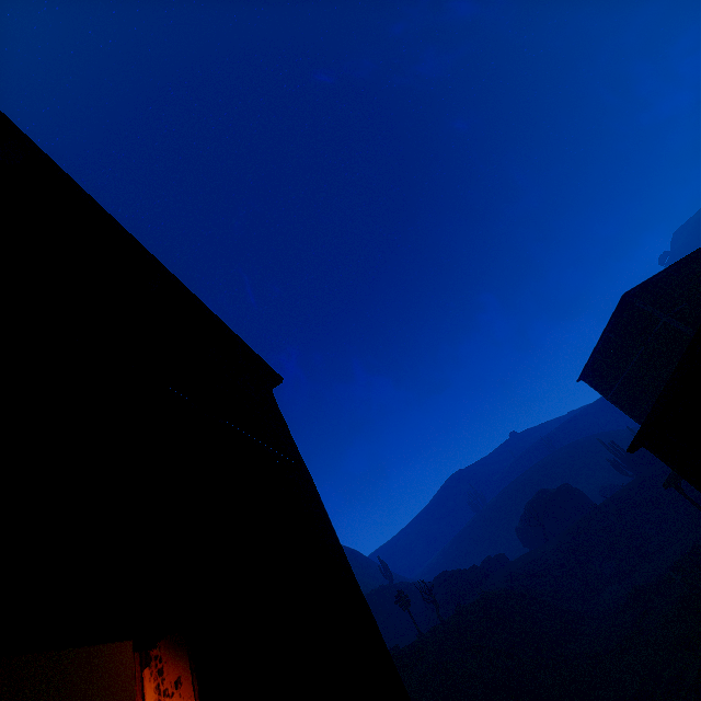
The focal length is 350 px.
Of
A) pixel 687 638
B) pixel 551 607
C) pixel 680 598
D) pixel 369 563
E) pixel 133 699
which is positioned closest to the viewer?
pixel 133 699

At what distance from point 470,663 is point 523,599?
31.3 feet

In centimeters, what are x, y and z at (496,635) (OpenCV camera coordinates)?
(930, 1815, 2230)

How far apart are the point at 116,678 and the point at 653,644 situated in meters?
21.4

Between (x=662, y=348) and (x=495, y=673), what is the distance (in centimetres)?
1974

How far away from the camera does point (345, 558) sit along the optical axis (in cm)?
457

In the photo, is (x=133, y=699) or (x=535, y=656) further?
(x=535, y=656)

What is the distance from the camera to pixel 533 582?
34.0m

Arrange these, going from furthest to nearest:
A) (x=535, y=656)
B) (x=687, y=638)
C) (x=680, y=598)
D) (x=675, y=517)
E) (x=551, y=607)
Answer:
(x=675, y=517), (x=551, y=607), (x=535, y=656), (x=680, y=598), (x=687, y=638)

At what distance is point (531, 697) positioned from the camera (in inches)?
697

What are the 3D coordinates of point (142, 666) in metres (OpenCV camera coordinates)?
(-1.00, 1.52, 1.68)

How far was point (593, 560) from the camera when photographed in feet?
108

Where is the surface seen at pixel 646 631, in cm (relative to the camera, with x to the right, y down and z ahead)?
(1444, 1369, 1708)

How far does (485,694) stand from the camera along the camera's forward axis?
17750 mm

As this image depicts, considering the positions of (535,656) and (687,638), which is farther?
(535,656)

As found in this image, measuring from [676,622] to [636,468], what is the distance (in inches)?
1296

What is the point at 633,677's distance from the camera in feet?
49.1

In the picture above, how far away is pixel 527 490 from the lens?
6806 cm

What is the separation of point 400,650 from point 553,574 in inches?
727

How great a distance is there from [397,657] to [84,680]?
24.2 m

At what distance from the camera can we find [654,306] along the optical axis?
18219 mm

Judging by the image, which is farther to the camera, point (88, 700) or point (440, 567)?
point (440, 567)

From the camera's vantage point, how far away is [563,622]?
23484mm
